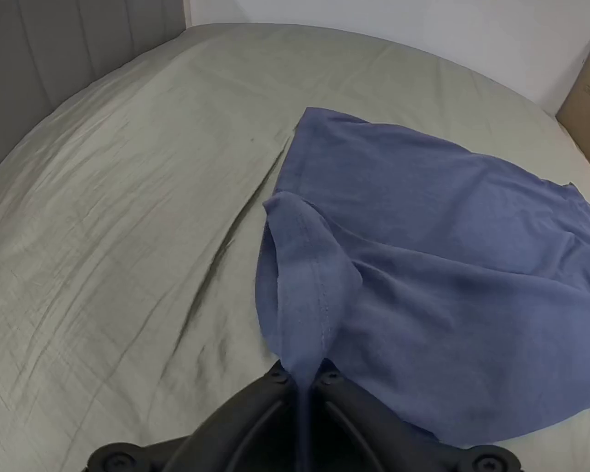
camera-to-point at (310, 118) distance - 30.1 cm
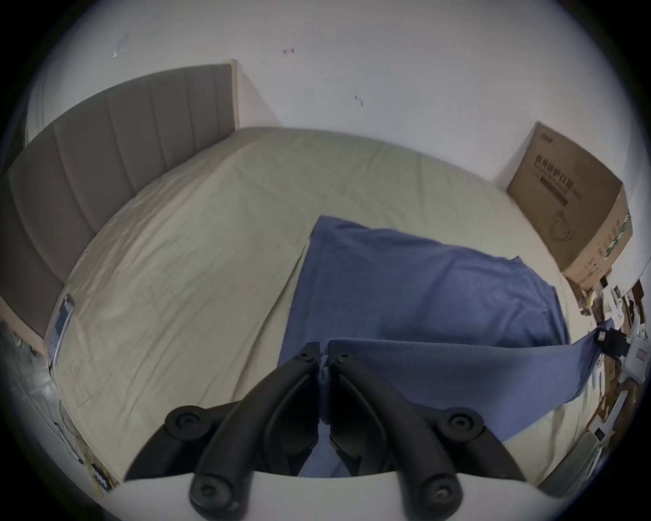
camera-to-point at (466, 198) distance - 48.5 cm
